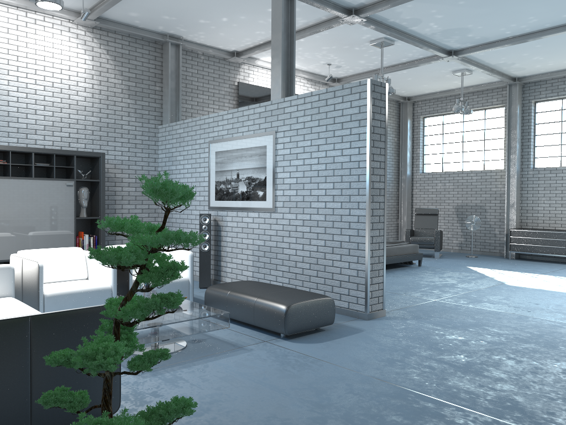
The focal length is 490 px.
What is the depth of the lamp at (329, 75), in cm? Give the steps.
Endpoints: (330, 63), (328, 83)
Physical span ≈ 40.5 cm
Apparent span = √((330 − 328)² + (83 − 63)²) = 20 px
Distance from the camera = focal length × physical span / apparent span = 490 × 40.5 / 20 = 992.2 cm
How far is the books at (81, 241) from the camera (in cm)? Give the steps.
Endpoints: (80, 231), (80, 247)
Physical span ≈ 23.0 cm
Apparent span = 247 − 231 = 16 px
Distance from the camera = focal length × physical span / apparent span = 490 × 23.0 / 16 = 704.4 cm
